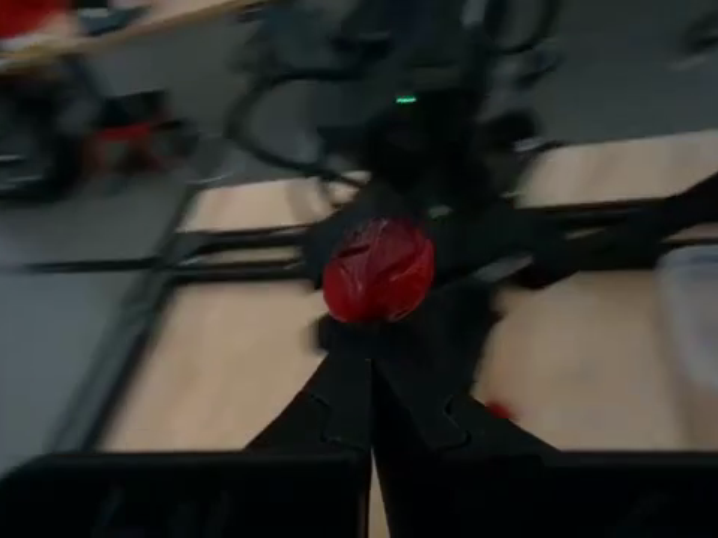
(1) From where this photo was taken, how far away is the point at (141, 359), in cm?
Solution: around 55.6 cm
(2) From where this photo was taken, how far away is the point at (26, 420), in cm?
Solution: around 169.6 cm
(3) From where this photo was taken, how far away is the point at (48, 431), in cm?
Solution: around 163.7 cm
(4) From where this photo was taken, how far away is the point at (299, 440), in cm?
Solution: around 6.0 cm
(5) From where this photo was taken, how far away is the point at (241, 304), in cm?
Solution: around 57.2 cm
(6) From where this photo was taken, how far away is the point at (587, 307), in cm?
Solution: around 45.5 cm
